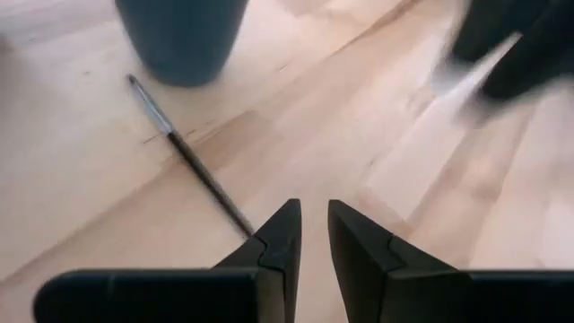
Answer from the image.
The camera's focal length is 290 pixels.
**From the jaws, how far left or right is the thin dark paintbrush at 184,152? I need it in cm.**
7.6 cm left

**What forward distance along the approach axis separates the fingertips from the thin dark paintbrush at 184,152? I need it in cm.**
7.5 cm

